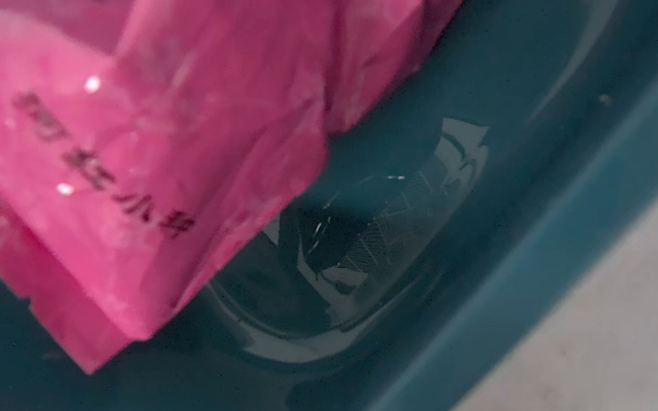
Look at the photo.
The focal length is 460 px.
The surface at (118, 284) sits 75 millimetres from the camera.
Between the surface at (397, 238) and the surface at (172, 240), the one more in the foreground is the surface at (172, 240).
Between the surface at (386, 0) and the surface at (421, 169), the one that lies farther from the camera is the surface at (421, 169).
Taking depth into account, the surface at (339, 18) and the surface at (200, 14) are 23 millimetres apart.
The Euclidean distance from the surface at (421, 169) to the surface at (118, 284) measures 63 millimetres.
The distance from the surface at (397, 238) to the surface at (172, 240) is 53 millimetres.
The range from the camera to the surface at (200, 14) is 68 millimetres.
